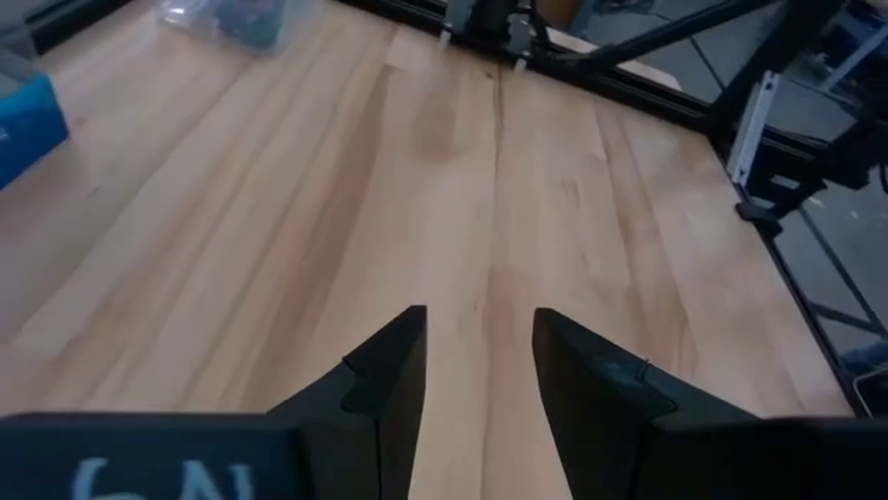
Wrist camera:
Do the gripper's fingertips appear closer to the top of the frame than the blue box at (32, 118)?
No.
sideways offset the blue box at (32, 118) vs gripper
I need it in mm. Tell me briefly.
271 millimetres to the left or so.
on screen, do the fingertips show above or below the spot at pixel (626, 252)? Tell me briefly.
The fingertips appear below the spot at pixel (626, 252) in the image.
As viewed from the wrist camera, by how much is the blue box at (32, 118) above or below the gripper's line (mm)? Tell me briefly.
Approximately 40 millimetres up.
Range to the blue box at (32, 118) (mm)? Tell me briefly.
Somewhere near 279 millimetres.
